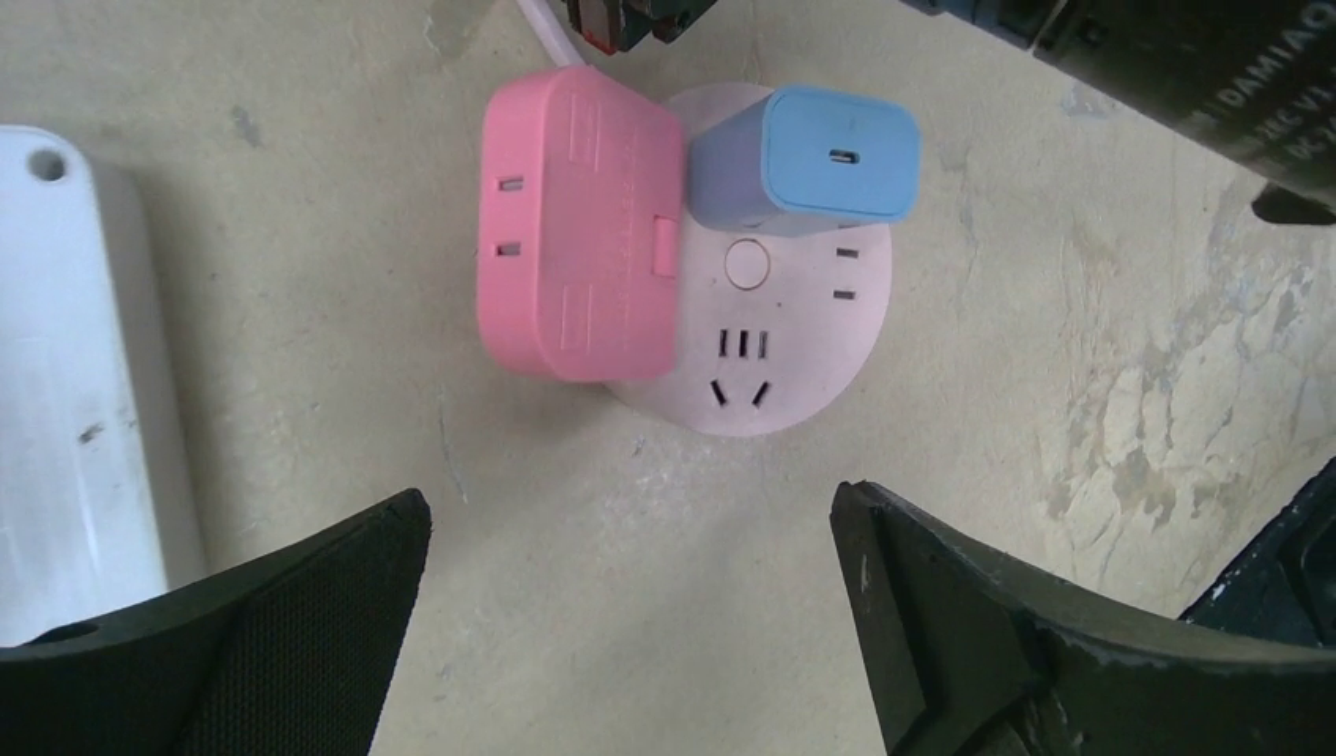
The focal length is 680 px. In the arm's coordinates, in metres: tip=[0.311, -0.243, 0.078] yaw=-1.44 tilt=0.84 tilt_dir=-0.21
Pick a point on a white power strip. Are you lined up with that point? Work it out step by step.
White power strip: at (100, 531)
Where the gripper would land if lowered straight down: (576, 450)
Gap right in the image ≈ -0.110 m
Gap up in the image ≈ -0.007 m
Image right, in the arm's axes = (cos(yaw), sin(yaw)) = (cos(-1.44), sin(-1.44)) = (0.130, -0.991)
Image up, in the arm's axes = (-sin(yaw), cos(yaw)) = (0.991, 0.130)
Move = gap right * image right + gap up * image up = -0.110 * (0.130, -0.991) + (-0.007) * (0.991, 0.130) = (-0.021, 0.108) m
Goal = tip + move = (0.311, -0.243) + (-0.021, 0.108) = (0.290, -0.135) m
Distance to move = sqrt((-0.021)^2 + 0.108^2) = 0.110 m
Lined up (within 0.02 m)? 0.110 >= 0.02, so no
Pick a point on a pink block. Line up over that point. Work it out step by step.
Pink block: at (582, 142)
Where the gripper would land if lowered straight down: (576, 450)
Gap right in the image ≈ -0.011 m
Gap up in the image ≈ 0.076 m
Image right, in the arm's axes = (cos(yaw), sin(yaw)) = (cos(-1.44), sin(-1.44)) = (0.130, -0.991)
Image up, in the arm's axes = (-sin(yaw), cos(yaw)) = (0.991, 0.130)
Move = gap right * image right + gap up * image up = -0.011 * (0.130, -0.991) + 0.076 * (0.991, 0.130) = (0.074, 0.021) m
Goal = tip + move = (0.311, -0.243) + (0.074, 0.021) = (0.385, -0.222) m
Distance to move = sqrt(0.074^2 + 0.021^2) = 0.077 m
Lined up before moving (within 0.02 m)? 0.077 >= 0.02, so no
